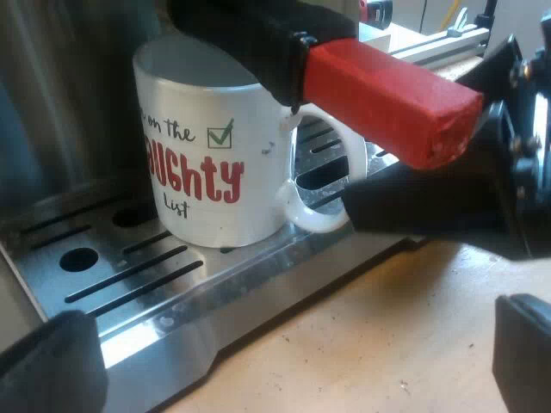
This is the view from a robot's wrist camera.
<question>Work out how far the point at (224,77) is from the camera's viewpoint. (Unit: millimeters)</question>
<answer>232 mm</answer>
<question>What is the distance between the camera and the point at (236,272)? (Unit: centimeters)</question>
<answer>27.2 cm</answer>
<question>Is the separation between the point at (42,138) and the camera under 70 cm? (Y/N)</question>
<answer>Y</answer>
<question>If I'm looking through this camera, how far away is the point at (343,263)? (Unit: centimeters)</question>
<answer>31.0 cm</answer>
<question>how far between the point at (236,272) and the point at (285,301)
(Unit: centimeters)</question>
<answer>3.6 cm</answer>
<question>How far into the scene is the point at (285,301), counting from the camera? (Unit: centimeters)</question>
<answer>28.9 cm</answer>
